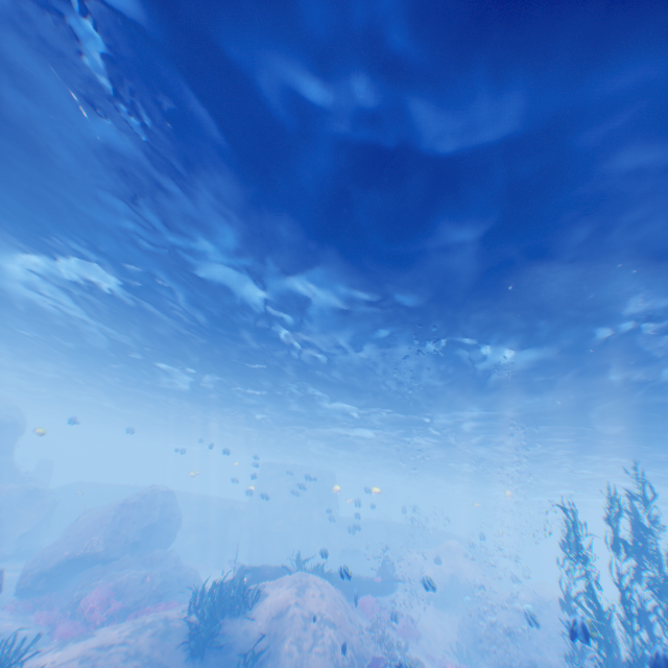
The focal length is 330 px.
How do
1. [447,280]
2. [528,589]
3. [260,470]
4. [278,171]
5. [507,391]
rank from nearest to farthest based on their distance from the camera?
[278,171] → [447,280] → [507,391] → [528,589] → [260,470]

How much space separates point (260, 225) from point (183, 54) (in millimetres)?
3917

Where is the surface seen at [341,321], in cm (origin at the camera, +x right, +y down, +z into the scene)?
(31, -47, 1309)

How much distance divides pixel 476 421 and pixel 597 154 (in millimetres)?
17830

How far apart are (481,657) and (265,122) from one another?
1139 inches

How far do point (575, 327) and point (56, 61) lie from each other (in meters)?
14.9

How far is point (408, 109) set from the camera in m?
6.09

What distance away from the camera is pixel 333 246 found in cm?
951

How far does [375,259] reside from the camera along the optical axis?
9.69 metres

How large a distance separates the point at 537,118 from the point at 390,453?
33492mm

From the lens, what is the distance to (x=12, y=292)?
15.5 metres

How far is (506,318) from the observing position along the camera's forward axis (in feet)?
36.7

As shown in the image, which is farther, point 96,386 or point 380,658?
point 96,386

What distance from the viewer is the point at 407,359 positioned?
15.1m

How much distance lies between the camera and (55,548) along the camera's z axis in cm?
1736

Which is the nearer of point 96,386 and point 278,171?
point 278,171

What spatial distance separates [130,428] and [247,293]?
1585cm

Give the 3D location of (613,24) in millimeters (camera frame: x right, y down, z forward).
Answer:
(3948, -4376, 4723)

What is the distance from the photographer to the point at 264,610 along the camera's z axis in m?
12.1

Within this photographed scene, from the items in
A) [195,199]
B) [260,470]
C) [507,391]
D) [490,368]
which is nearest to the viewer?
[195,199]

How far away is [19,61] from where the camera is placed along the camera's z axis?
6430 millimetres

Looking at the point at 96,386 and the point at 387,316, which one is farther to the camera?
the point at 96,386

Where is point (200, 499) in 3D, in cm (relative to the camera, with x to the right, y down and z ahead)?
(-1448, 1800, 3634)
